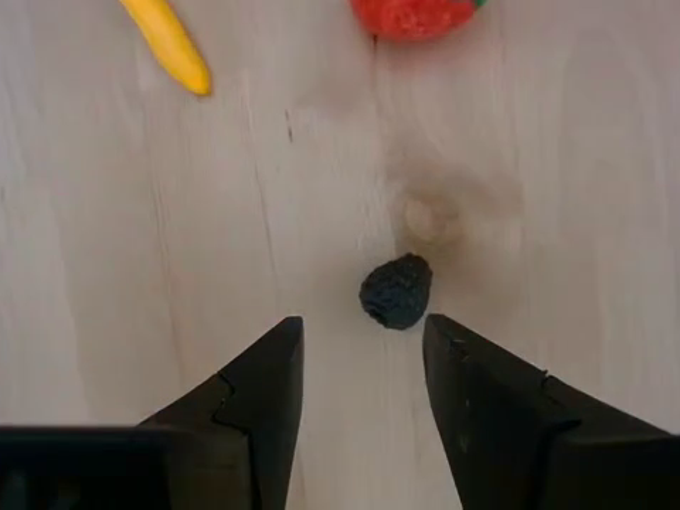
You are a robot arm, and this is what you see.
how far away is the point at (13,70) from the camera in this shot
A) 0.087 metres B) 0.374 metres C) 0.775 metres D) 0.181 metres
D
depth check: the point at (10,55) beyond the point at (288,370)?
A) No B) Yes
B
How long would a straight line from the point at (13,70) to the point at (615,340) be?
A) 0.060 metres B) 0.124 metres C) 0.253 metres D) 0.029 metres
C
